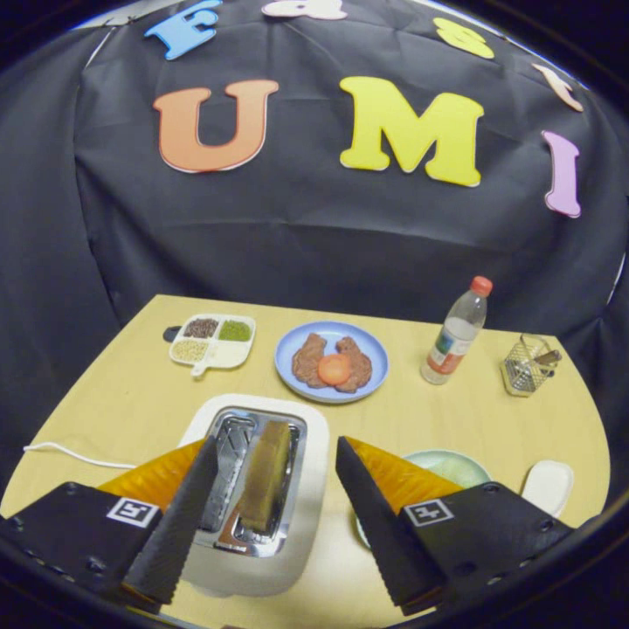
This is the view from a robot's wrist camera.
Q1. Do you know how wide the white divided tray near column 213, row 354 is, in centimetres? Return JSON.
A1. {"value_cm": 15.8}

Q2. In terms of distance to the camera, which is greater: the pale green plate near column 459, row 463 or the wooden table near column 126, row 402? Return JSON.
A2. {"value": "wooden table"}

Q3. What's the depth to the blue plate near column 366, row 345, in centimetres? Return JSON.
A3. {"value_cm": 53.3}

